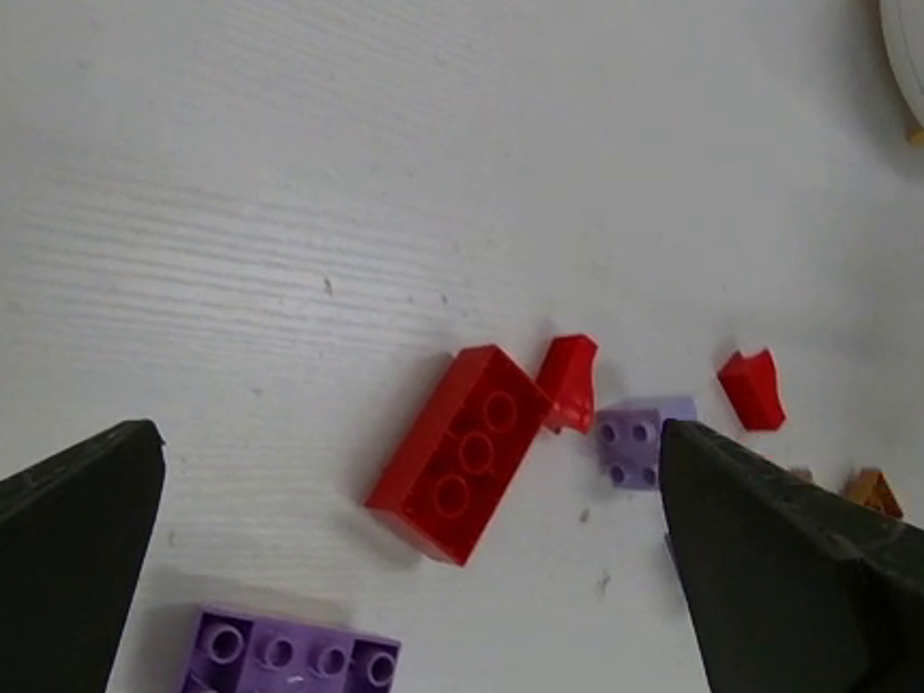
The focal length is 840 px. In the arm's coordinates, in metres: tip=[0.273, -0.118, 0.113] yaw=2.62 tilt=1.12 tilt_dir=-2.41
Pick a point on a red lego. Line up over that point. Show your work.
Red lego: pixel (446, 475)
Where the gripper would land: (214, 450)
Error right in the picture ≈ 0.066 m
Error up in the picture ≈ -0.008 m
Picture right, in the arm's axes = (cos(yaw), sin(yaw)) = (cos(2.62), sin(2.62)) = (-0.867, 0.498)
Picture up, in the arm's axes = (-sin(yaw), cos(yaw)) = (-0.498, -0.867)
Move = error right × picture right + error up × picture up = 0.066 × (-0.867, 0.498) + (-0.008) × (-0.498, -0.867) = (-0.053, 0.040) m
Target = tip + move = (0.273, -0.118) + (-0.053, 0.040) = (0.220, -0.078) m
Distance to move = √((-0.053)² + 0.040²) = 0.066 m
Lined up before moving (within 0.02 m)? 0.066 ≥ 0.02, so no
